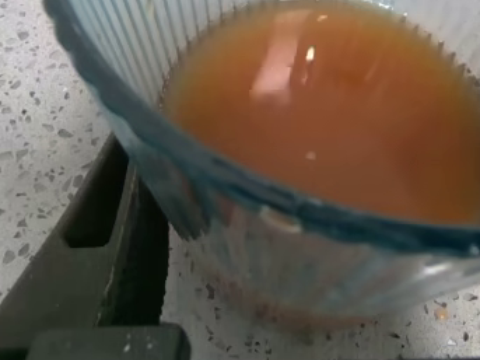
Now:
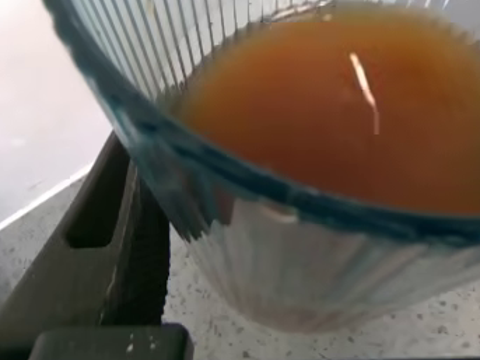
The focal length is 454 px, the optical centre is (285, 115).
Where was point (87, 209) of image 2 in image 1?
on the gripper
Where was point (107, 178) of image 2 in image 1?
on the gripper
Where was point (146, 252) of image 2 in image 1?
on the gripper
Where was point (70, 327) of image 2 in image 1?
on the gripper
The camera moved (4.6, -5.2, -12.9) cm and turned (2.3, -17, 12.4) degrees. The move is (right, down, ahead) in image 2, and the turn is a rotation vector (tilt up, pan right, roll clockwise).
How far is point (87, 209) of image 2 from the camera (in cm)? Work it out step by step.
Match in image 1: it moves with the camera, so can't triangulate
Depth by eye ~ 8.0 cm
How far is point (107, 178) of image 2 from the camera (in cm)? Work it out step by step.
Match in image 1: it moves with the camera, so can't triangulate
Depth by eye ~ 8.5 cm
